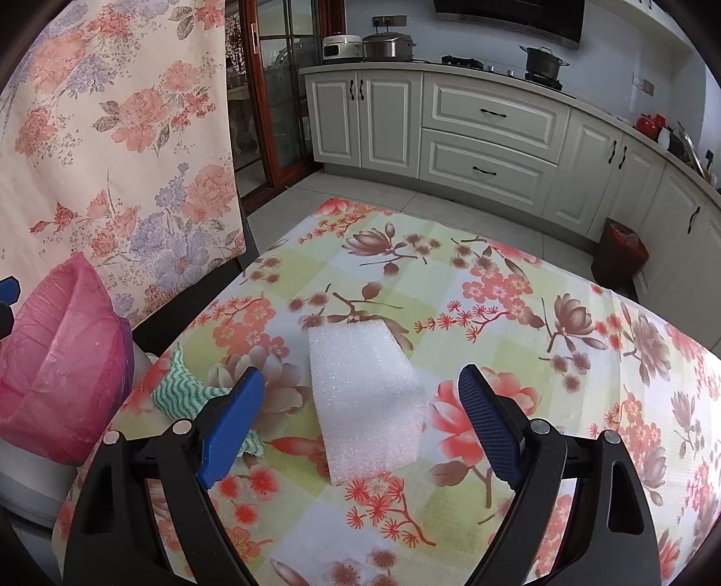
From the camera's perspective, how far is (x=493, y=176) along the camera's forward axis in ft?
4.040

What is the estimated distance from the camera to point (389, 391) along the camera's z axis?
0.408ft

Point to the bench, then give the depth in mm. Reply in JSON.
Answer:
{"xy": [518, 361], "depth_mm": 185}

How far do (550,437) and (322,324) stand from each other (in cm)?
18.1

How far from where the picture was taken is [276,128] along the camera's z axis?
5.267 feet

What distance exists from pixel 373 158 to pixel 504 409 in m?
1.694

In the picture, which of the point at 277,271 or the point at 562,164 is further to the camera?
the point at 562,164

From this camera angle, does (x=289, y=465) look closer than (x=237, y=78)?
Yes

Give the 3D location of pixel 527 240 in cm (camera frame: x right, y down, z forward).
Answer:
(87.3, -30.3, 125.8)

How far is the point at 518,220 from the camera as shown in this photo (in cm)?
132.5

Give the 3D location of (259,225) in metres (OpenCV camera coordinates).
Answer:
(-0.572, -0.408, 1.447)

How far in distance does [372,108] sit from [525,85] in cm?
83.5

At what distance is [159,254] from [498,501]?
579 millimetres

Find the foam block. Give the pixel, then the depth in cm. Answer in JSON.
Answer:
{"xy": [367, 406], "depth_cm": 12.0}

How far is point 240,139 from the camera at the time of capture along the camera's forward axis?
1.672 m

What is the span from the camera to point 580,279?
0.776ft

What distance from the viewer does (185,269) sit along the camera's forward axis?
1.558 feet

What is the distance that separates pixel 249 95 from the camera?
1273mm

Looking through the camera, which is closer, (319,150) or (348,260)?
(348,260)
